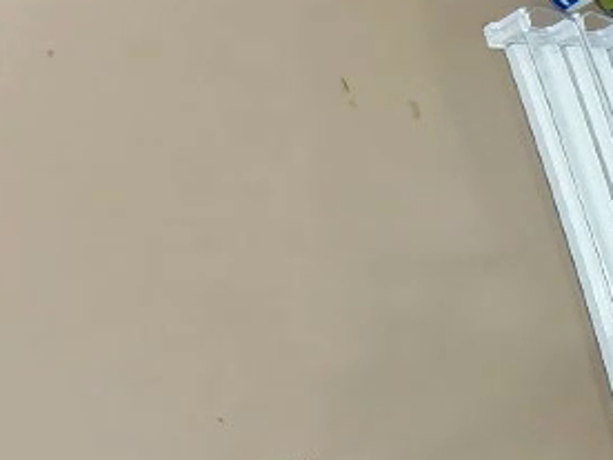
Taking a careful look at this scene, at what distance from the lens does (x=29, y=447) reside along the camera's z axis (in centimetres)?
34.6

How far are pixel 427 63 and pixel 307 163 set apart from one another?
14.0cm

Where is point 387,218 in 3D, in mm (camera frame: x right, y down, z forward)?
(50, -7, 497)

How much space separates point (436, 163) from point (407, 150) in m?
0.026

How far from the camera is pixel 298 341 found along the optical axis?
43.9cm

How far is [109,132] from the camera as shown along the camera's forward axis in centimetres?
41.1

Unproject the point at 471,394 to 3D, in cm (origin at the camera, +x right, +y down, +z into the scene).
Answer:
(10.4, 10.5, 49.7)

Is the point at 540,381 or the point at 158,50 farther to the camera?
the point at 540,381

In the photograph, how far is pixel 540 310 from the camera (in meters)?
0.551

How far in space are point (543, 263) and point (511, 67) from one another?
6.21 inches

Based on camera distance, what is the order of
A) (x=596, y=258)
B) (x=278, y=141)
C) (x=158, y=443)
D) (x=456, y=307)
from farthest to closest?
(x=596, y=258) > (x=456, y=307) > (x=278, y=141) > (x=158, y=443)

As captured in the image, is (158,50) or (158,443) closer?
(158,443)

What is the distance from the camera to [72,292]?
378 mm

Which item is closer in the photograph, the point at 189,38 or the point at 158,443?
the point at 158,443

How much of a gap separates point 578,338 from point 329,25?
0.289 meters

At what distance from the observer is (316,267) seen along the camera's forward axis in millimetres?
458

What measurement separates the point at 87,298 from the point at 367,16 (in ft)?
0.908

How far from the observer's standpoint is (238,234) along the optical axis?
1.434 feet

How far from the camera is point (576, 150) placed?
615 millimetres

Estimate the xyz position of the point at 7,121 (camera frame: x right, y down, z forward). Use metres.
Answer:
(-0.150, -0.053, 0.381)

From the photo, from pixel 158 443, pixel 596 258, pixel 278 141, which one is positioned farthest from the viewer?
pixel 596 258

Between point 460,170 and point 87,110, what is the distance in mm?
261

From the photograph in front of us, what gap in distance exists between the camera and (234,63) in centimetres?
46.4
